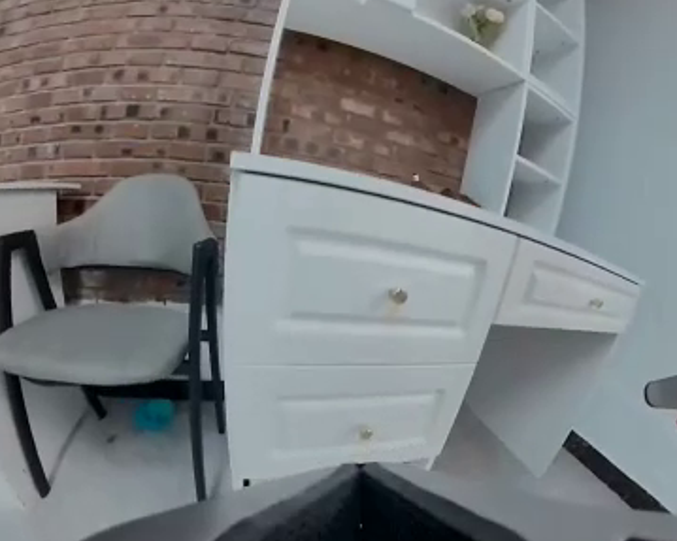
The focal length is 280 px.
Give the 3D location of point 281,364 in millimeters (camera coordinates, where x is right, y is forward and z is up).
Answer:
(-73, 344, -118)

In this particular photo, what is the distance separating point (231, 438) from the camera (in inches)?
13.72

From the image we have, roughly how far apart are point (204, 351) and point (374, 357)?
76.0 cm

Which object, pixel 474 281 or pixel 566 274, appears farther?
pixel 566 274

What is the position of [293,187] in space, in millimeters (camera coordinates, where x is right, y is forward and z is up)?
(-47, 300, 88)

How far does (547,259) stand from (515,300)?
95 millimetres

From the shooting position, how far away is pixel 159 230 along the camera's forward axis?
73.8 centimetres

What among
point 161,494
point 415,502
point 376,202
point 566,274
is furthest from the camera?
point 161,494

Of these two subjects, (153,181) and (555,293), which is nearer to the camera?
(555,293)

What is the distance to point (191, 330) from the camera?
0.486m

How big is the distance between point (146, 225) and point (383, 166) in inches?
30.49

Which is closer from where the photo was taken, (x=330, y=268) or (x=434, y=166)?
(x=330, y=268)

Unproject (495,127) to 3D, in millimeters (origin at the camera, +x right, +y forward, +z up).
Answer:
(507, 854, 496)

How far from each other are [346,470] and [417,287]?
0.997 ft

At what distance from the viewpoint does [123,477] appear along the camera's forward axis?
0.551m

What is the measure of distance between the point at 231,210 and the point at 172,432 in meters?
0.848

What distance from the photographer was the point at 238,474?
1.189 feet

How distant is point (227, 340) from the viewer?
1.045 ft

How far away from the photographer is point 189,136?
0.826 meters

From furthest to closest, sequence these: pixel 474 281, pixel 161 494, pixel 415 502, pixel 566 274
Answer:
pixel 161 494 → pixel 566 274 → pixel 474 281 → pixel 415 502

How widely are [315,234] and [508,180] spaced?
2.469 feet

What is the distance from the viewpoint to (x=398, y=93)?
0.948m

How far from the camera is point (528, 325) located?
44.8cm
